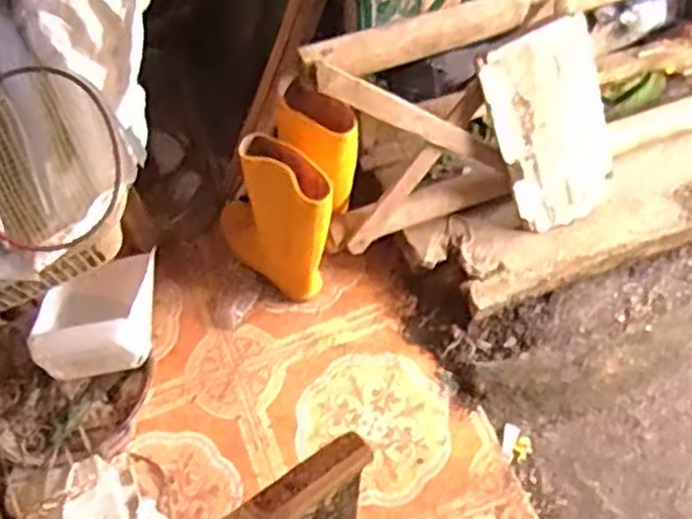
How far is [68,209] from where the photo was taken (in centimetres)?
95.2

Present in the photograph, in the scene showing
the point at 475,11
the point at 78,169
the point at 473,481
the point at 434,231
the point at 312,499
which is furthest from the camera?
the point at 434,231

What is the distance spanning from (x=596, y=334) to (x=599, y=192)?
0.892 feet

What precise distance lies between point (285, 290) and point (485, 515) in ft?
1.837

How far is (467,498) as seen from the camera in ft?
4.493

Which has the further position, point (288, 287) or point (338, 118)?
point (288, 287)

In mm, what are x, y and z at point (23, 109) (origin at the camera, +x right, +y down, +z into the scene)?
(-419, -195, 992)

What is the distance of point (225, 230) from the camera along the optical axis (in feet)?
5.145

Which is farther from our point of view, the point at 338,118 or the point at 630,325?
the point at 630,325

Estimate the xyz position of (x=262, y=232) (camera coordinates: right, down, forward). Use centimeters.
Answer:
(-16.2, -5.3, 149.3)

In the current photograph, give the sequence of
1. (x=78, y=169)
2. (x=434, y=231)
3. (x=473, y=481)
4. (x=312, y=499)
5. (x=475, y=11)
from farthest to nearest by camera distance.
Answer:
1. (x=434, y=231)
2. (x=473, y=481)
3. (x=475, y=11)
4. (x=78, y=169)
5. (x=312, y=499)

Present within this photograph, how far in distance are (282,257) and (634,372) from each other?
0.705m

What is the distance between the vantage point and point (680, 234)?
60.09 inches

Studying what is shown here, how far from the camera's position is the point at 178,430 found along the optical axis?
4.738 feet

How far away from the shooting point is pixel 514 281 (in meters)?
1.484

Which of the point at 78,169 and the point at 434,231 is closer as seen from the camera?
the point at 78,169

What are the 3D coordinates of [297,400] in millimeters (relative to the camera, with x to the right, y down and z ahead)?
(-92, 268, 1476)

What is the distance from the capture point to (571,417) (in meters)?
1.457

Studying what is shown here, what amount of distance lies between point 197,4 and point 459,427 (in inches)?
41.02

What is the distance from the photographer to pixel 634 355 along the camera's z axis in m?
1.486

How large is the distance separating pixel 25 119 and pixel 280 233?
0.579 meters

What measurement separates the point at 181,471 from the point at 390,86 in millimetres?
837

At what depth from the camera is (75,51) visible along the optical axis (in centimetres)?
111.2
